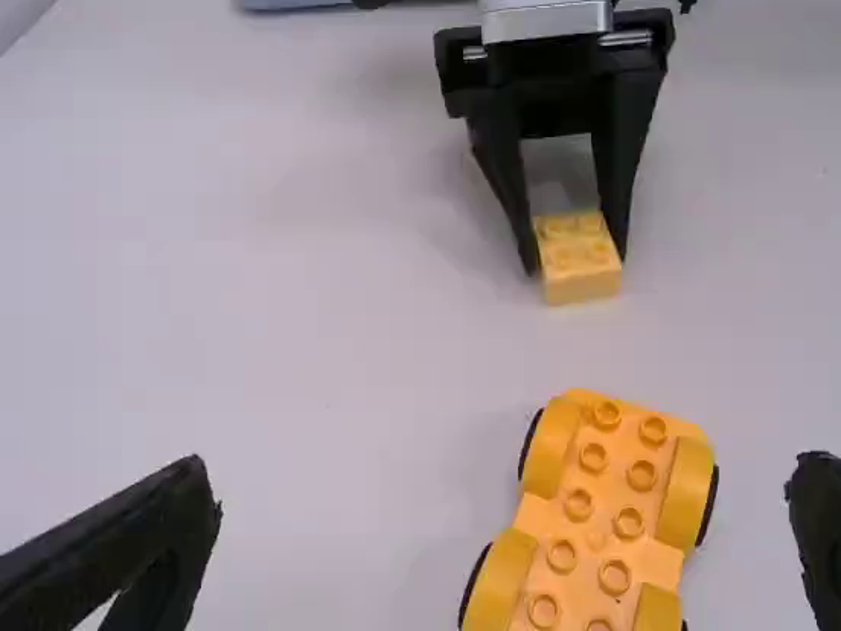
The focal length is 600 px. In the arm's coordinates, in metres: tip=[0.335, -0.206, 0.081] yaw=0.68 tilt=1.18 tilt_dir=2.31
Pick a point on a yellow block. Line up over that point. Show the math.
Yellow block: pixel (576, 249)
Spot straight below the gripper: (548, 613)
Gap right in the picture ≈ 0.020 m
Gap up in the picture ≈ 0.139 m
Picture right, in the arm's axes = (cos(yaw), sin(yaw)) = (cos(0.68), sin(0.68)) = (0.778, 0.629)
Picture up, in the arm's axes = (-sin(yaw), cos(yaw)) = (-0.629, 0.778)
Move = gap right × picture right + gap up × picture up = 0.020 × (0.778, 0.629) + 0.139 × (-0.629, 0.778) = (-0.072, 0.121) m
Goal = tip + move = (0.335, -0.206) + (-0.072, 0.121) = (0.263, -0.085) m
Distance to move = √((-0.072)² + 0.121²) = 0.141 m
Lined up already (within 0.02 m)? 0.141 ≥ 0.02, so no
